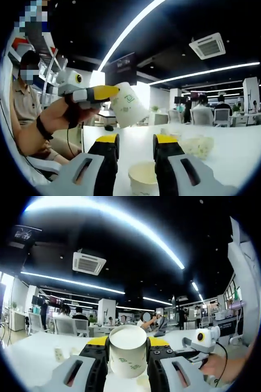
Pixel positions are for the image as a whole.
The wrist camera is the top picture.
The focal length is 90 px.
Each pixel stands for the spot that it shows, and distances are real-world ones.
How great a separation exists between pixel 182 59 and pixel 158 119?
8.485 ft

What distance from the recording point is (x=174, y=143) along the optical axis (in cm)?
7.8

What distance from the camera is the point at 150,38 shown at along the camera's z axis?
2.219 metres

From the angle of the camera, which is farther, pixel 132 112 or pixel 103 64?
pixel 103 64

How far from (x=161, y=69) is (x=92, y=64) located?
354.9cm

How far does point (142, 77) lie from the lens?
199.87 inches

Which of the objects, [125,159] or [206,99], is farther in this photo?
[206,99]

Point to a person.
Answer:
[26, 101]

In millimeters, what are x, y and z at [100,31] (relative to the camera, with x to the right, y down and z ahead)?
(-930, -1970, 2035)

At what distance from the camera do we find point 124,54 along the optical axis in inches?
126.17

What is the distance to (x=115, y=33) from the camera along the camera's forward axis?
212.0 cm

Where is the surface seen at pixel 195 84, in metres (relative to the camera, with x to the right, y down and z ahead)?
(3.928, -0.760, 4.348)

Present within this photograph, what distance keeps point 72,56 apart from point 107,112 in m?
3.859

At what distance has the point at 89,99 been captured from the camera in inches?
6.63

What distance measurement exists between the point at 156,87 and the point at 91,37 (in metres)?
4.691

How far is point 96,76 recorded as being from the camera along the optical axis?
4.747 m

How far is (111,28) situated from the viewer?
6.336 ft

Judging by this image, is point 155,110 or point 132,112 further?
point 155,110

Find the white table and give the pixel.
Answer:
(231, 164)
